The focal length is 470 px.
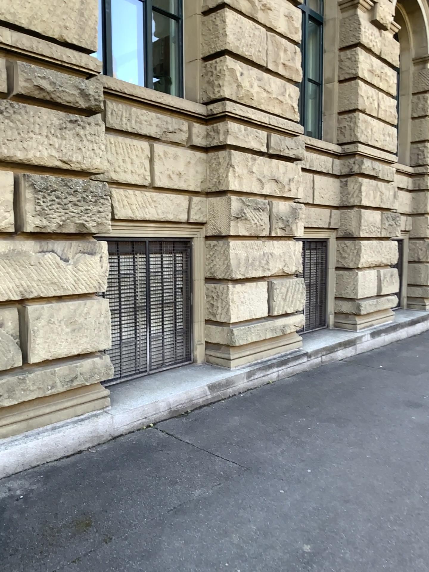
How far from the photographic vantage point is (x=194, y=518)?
9.69ft

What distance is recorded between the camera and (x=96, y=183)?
4020 millimetres

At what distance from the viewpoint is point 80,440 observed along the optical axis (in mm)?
3840

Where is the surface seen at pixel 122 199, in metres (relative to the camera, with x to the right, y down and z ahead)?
(-0.88, -0.79, 4.62)

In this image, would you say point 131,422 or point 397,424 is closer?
point 131,422

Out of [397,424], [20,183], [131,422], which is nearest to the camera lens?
[20,183]

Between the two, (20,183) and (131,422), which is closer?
(20,183)

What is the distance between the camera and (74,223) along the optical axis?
150 inches

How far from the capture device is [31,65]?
358 cm

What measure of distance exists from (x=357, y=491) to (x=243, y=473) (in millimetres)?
814

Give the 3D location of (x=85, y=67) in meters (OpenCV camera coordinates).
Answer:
(-1.05, -1.74, 3.87)

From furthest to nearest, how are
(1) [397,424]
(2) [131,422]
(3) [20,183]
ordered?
(1) [397,424] → (2) [131,422] → (3) [20,183]

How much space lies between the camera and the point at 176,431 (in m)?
4.26

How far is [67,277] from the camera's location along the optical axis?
3838 millimetres

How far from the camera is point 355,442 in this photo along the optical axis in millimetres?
4094

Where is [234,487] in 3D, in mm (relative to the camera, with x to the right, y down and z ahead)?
(148, 1460, 3334)

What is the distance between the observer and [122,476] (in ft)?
11.3

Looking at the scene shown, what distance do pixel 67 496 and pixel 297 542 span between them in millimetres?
1528

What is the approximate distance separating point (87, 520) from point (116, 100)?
11.8 feet

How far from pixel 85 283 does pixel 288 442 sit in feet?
7.24

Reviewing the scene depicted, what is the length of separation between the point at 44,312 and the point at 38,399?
683mm

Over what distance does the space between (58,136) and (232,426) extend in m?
2.94
